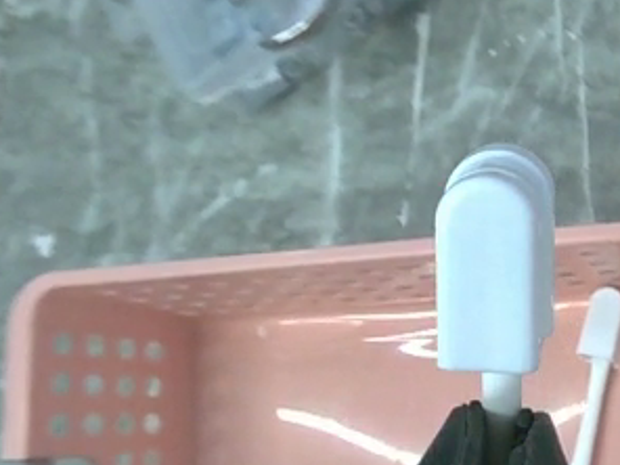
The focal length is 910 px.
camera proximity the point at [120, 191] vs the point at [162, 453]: point at [162, 453]
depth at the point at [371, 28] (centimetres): 40.5
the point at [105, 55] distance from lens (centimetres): 47.1
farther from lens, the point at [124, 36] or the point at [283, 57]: point at [124, 36]
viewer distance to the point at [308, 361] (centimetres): 38.5
